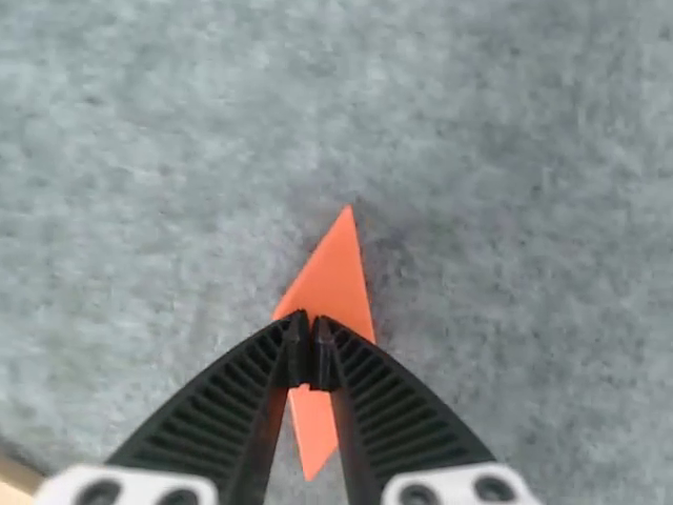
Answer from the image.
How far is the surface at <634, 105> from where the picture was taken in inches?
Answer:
5
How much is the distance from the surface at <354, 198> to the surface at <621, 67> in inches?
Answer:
3
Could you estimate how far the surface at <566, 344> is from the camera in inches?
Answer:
5
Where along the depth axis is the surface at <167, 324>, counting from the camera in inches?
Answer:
5
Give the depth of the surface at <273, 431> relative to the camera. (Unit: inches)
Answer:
4
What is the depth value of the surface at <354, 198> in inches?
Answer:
5
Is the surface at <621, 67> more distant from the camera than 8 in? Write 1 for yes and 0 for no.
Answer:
0
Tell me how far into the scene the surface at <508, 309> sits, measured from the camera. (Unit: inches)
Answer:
5
